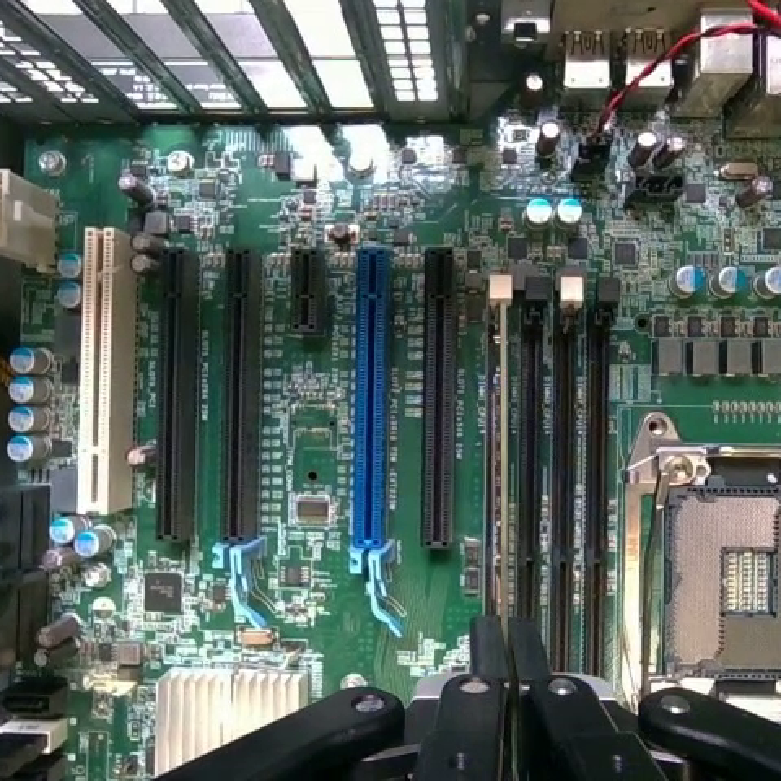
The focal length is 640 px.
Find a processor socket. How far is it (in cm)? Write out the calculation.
Location: (746, 584)
Opposite edges: (746, 677), (750, 488)
Apparent span = sqrt((750 - 746)**2 + (677 - 488)**2) = 189 px
Physical span ~ 5.8 cm
Depth = focal length * physical span / apparent span = 640 * 5.8 / 189 = 19.6 cm
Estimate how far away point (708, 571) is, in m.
0.196
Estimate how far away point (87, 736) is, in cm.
20.1
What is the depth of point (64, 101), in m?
0.191
